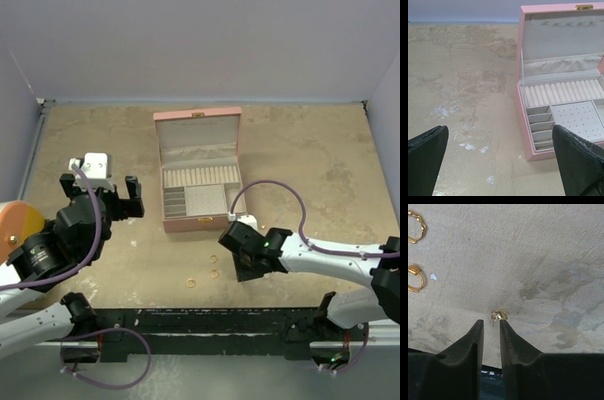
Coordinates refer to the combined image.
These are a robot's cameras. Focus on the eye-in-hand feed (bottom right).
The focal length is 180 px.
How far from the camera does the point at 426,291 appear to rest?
0.495 ft

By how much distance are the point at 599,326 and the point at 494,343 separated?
3.94 inches

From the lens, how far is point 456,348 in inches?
3.30

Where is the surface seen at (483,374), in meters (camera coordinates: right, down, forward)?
(-0.027, 0.084, 0.203)

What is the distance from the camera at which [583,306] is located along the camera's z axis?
0.155 metres

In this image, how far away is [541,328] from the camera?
0.169 m

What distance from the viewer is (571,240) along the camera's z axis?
12.7 cm

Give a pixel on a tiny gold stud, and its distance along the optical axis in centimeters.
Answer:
[499,314], 16.0 centimeters

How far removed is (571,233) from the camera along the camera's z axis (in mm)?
124

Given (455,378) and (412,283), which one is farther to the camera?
(412,283)

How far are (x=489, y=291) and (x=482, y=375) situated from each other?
4.35 inches

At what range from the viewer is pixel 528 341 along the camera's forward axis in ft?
0.586

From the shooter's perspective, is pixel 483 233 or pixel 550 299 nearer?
pixel 483 233

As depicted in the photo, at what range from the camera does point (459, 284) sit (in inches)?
5.78

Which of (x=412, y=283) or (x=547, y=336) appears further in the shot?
(x=547, y=336)

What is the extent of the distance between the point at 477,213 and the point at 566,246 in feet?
0.217

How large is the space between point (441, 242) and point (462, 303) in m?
0.054

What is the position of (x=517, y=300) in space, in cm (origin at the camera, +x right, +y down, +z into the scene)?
(1.0, -0.1, 15.4)
